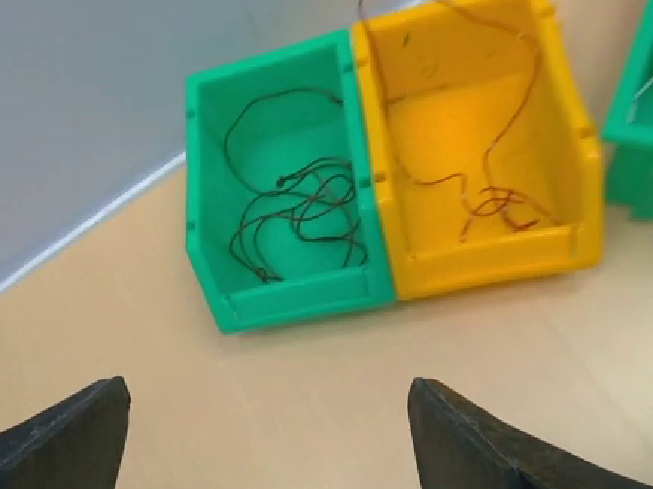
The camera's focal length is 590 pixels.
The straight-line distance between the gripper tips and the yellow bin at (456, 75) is 33.9 cm.
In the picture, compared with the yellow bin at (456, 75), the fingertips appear lower.
